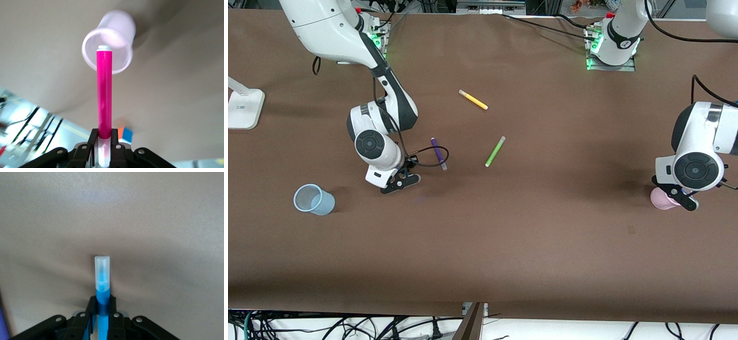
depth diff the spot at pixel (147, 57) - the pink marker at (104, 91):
20.5 cm
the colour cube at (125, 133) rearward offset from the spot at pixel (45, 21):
29.5 cm
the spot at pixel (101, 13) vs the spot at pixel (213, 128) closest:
the spot at pixel (101, 13)
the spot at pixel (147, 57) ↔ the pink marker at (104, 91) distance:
23.7 cm
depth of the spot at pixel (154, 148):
76.0 cm
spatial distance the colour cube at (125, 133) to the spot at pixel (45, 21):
51.8 cm
